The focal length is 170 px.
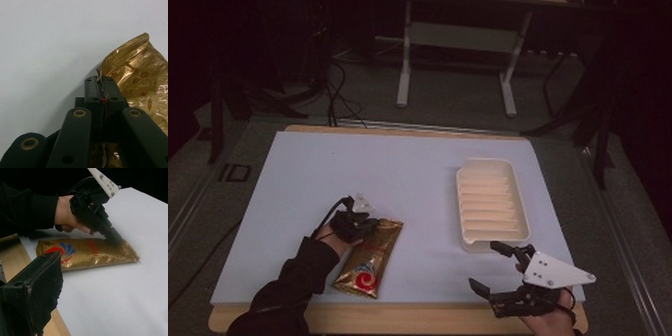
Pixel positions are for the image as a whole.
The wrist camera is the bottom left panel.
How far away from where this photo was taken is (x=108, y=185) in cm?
29.6

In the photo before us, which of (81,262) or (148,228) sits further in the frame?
(148,228)

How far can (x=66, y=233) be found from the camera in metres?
0.454

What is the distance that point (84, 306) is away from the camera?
0.919 ft

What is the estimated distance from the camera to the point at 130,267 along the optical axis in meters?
0.343

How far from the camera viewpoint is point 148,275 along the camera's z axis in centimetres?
32.2

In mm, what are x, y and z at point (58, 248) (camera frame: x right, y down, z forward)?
(-49, -6, 354)

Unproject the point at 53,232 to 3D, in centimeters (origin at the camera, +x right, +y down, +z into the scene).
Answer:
(-7.5, -5.1, 46.1)

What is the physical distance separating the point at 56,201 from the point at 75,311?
219 millimetres

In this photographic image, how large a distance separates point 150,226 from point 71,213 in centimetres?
24.4

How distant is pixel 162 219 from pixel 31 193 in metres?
0.370

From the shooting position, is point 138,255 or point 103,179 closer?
point 103,179

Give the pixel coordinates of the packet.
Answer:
(79, 253)

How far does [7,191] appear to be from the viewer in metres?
0.361

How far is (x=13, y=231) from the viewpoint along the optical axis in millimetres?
405

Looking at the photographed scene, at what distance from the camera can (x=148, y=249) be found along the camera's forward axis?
387 mm

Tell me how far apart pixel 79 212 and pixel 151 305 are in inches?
8.31

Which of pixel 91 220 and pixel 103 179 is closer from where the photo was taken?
pixel 103 179
